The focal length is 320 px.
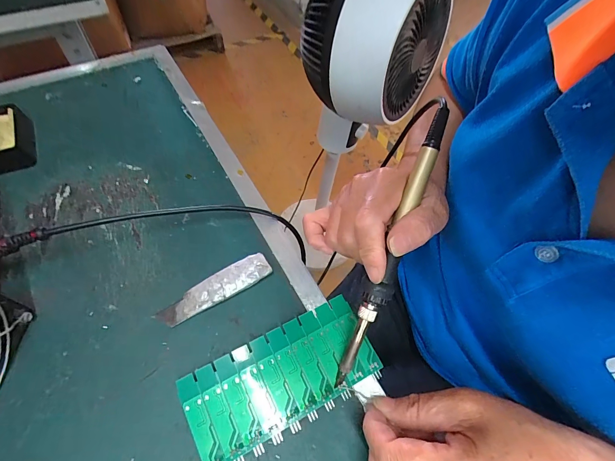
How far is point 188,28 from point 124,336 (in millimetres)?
1692

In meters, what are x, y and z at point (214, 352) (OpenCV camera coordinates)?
(-0.073, 0.095, 0.251)

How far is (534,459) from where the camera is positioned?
0.559ft

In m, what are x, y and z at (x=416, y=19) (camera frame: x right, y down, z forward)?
(0.157, -0.305, 0.466)

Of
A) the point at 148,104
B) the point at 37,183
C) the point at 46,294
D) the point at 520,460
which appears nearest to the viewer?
the point at 520,460

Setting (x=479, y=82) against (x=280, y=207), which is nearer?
(x=479, y=82)

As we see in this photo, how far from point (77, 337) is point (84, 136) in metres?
0.220

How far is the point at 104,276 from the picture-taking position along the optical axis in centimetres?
27.6

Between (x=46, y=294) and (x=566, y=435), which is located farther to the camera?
(x=46, y=294)

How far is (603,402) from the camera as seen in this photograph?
0.191 meters

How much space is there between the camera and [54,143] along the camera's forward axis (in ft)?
1.120

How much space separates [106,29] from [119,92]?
829 mm

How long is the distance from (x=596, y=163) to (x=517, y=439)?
154 millimetres

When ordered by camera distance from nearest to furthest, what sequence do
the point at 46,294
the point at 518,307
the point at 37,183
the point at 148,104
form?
1. the point at 518,307
2. the point at 46,294
3. the point at 37,183
4. the point at 148,104

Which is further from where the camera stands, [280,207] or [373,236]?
[280,207]

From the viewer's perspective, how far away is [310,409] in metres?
0.230

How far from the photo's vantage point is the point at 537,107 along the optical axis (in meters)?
0.207

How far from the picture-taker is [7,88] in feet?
1.205

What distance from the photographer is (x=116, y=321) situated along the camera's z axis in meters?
0.257

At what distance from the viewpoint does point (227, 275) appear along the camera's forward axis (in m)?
0.276

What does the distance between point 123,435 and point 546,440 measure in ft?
0.859

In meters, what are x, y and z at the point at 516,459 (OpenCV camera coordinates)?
(0.109, 0.120, 0.168)

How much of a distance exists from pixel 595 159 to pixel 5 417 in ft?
1.304
